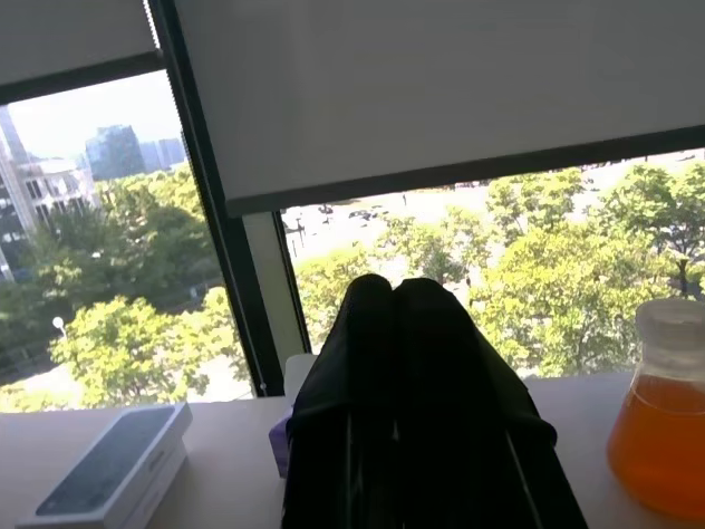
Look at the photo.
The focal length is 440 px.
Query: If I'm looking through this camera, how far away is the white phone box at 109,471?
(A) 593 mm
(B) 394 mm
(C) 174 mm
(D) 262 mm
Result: (B)
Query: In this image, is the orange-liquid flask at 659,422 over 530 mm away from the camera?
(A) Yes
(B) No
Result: (B)
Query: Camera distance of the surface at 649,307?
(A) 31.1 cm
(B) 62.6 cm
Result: (A)
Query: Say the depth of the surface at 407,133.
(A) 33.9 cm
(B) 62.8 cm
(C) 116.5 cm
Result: (B)
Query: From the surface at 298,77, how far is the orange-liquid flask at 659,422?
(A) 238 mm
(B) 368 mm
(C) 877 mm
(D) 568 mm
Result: (D)
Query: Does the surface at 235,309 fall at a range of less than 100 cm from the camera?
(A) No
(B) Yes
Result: (B)
